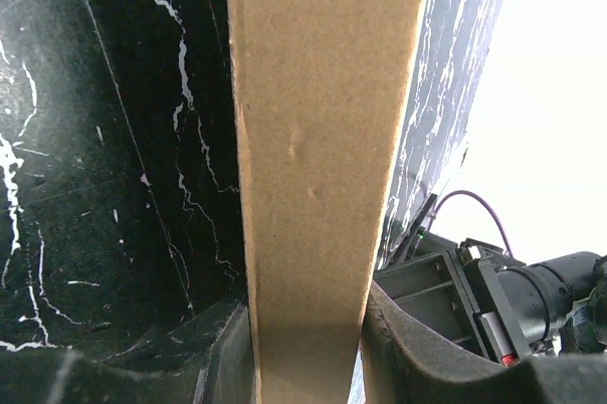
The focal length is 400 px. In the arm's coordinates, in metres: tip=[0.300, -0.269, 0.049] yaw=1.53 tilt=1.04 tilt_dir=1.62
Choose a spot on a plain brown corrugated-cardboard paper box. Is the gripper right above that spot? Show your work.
Plain brown corrugated-cardboard paper box: at (323, 61)
Spot straight below the gripper: (233, 248)
Offset right in the image ~ -0.016 m (measured parallel to the ground, though from here the point appears right of the landing spot)
Offset up in the image ~ 0.091 m
Image right, in the arm's axes = (cos(yaw), sin(yaw)) = (cos(1.53), sin(1.53)) = (0.041, 0.999)
Image up, in the arm's axes = (-sin(yaw), cos(yaw)) = (-0.999, 0.041)
Move = offset right * image right + offset up * image up = -0.016 * (0.041, 0.999) + 0.091 * (-0.999, 0.041) = (-0.092, -0.012) m
Goal = tip + move = (0.300, -0.269) + (-0.092, -0.012) = (0.208, -0.281) m
Distance to move = sqrt((-0.092)**2 + (-0.012)**2) = 0.093 m
Lined up (within 0.02 m)? 0.093 >= 0.02, so no
